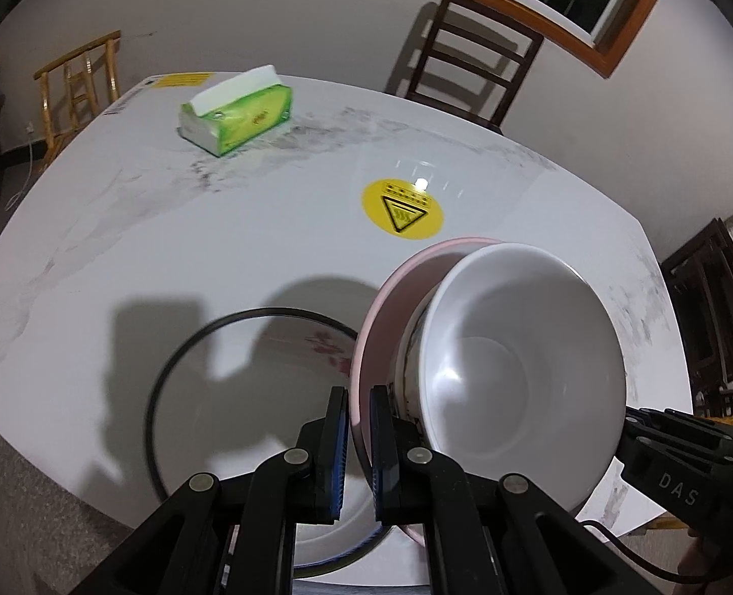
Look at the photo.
| closer to viewer pixel (530,201) vs pixel (200,394) | pixel (200,394) |
| closer to viewer pixel (407,561) vs pixel (342,129) | pixel (407,561) |
| closer to viewer pixel (219,407) vs pixel (498,195) | pixel (219,407) |
| spatial distance pixel (219,407) to pixel (342,129) | 40 centimeters |
| pixel (105,326) z distance from camera | 21 centimeters |
| range pixel (530,201) to pixel (407,561) | 51 centimeters |
| distance between pixel (200,394) and pixel (105,326) | 12 centimeters |
